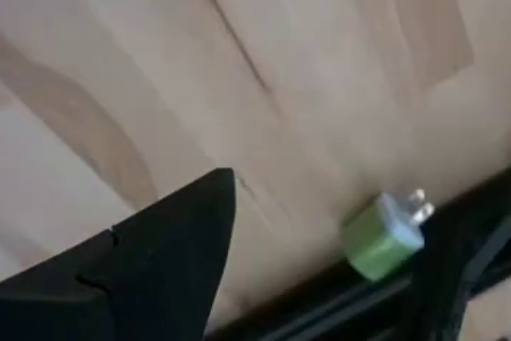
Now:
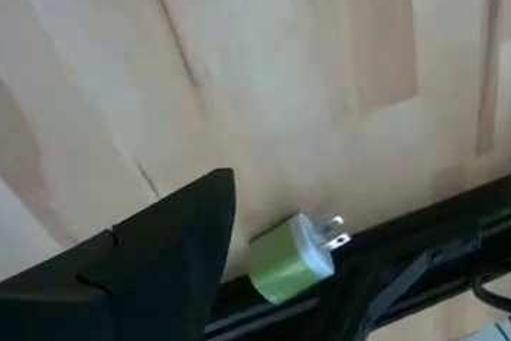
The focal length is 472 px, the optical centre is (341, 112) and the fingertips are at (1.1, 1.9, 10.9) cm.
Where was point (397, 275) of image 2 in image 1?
[485, 241]
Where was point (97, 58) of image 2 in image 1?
[181, 82]
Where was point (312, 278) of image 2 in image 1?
[404, 252]
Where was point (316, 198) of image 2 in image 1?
[397, 175]
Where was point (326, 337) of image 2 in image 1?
[426, 310]
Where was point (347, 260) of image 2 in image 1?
[435, 231]
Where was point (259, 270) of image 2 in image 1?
[354, 251]
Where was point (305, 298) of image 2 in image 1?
[402, 272]
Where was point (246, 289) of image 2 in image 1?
[345, 272]
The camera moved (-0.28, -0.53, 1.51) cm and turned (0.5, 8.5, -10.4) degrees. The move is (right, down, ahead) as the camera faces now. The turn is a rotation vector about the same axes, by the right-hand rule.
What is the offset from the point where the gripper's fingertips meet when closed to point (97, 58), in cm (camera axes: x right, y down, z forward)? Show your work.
Same point in image 1: (181, 82)
Lens distortion: small, but the parallax is too slight for a reliable depth
Estimated depth ≈ 17.0 cm
Right of the camera = (x − centre x) × depth ÷ focal length = (97 − 341) × 17.0 ÷ 472 = -8.8 cm
Down from the camera = (y − centre y) × depth ÷ focal length = (58 − 112) × 17.0 ÷ 472 = -1.9 cm
Offset = (right, down, depth) − fingertips = (-8.8, -1.9, 17.0) − (1.1, 1.9, 10.9) = (-9.9, -3.8, 6.1) cm
If I closed now, would that point be between the fingertips? no
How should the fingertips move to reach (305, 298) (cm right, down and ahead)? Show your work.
Same point in image 1: (402, 272)
Lens distortion: small
Without the rotation = (402, 272) rotated by (-0.5, -8.5, 10.4) degrees = (302, 278)
Shift in y = 278 − 298 = -20 px
Pixels from centre = 278 − 112 = 166 px
Depth = (focal length × move down − pixels from centre × move ahead) ÷ shift = (472 × (-0.53) − 166 × 1.51) ÷ (-20) = (-250.16 − 250.66) ÷ (-20) = -500.82 ÷ (-20) = 25.0 cm
Right of the camera = (x − centre x) × depth ÷ focal length = (305 − 341) × 25.0 ÷ 472 = -1.9 cm
Down from the camera = (y − centre y) × depth ÷ focal length = (298 − 112) × 25.0 ÷ 472 = 9.9 cm
Offset = (right, down, depth) − fingertips = (-1.9, 9.9, 25.0) − (1.1, 1.9, 10.9) = (-3.0, 8.0, 14.1) cm
If I closed now, would that point be between the fingertips? no
